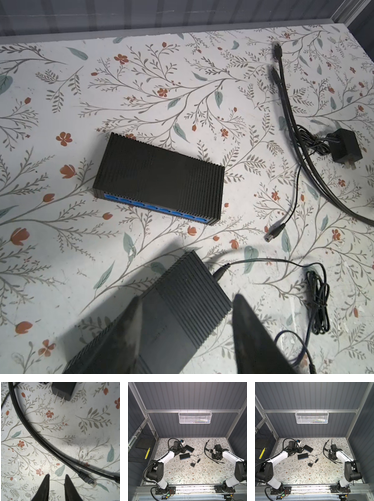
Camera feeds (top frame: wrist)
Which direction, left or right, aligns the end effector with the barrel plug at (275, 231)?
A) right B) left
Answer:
A)
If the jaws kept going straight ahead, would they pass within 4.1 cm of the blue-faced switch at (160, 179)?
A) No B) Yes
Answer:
B)
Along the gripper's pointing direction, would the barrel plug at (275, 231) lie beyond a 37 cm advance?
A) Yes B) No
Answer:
B)
